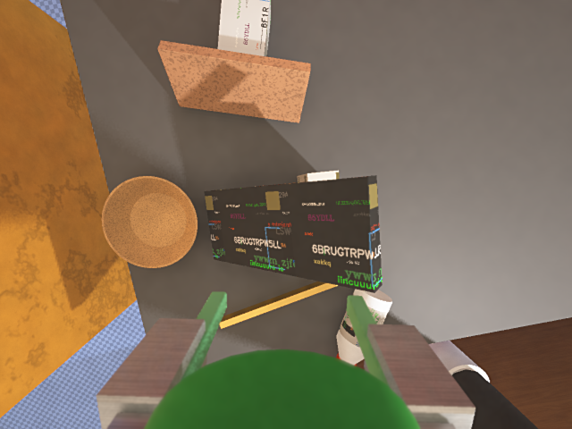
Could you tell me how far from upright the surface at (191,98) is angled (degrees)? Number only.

29

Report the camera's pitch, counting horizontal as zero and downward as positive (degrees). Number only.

82

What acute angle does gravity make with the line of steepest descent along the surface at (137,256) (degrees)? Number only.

39

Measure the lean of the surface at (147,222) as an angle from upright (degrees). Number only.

90

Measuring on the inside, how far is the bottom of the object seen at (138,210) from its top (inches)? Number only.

1.0

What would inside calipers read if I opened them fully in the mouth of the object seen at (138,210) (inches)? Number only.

4.7

